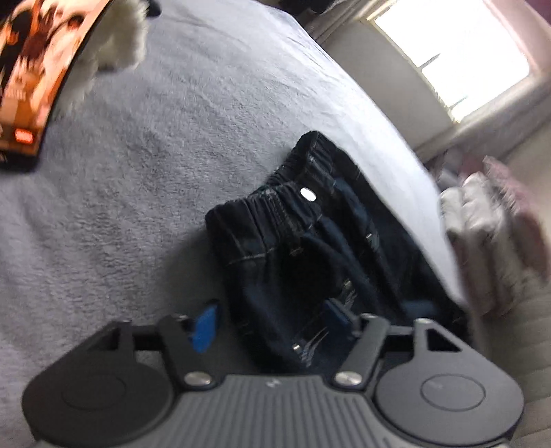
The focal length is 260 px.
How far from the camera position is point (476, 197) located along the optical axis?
2.914 ft

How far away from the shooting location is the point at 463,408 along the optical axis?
3.9 centimetres

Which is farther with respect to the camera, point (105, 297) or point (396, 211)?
point (396, 211)

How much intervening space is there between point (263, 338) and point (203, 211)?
9.9 cm

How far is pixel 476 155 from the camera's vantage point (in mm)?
1698

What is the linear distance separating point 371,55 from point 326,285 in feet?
8.15

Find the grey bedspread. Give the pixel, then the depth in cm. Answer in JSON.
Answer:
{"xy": [155, 165], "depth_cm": 16.8}

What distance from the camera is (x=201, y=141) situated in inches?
8.24

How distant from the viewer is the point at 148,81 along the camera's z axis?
0.644 ft

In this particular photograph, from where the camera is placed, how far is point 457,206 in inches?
37.84

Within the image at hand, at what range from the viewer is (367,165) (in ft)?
1.63

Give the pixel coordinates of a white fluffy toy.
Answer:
(114, 38)

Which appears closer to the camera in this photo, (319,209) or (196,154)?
(196,154)

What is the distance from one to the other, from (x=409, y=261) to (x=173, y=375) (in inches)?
13.79

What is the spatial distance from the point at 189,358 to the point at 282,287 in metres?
0.11

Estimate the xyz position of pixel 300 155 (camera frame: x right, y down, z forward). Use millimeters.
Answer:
(31, -95, 271)

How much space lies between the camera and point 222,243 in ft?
0.50

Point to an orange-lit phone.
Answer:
[31,76]

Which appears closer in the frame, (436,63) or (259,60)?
(259,60)

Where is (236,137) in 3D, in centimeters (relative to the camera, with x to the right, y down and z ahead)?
(-3.7, -10.6, 24.4)
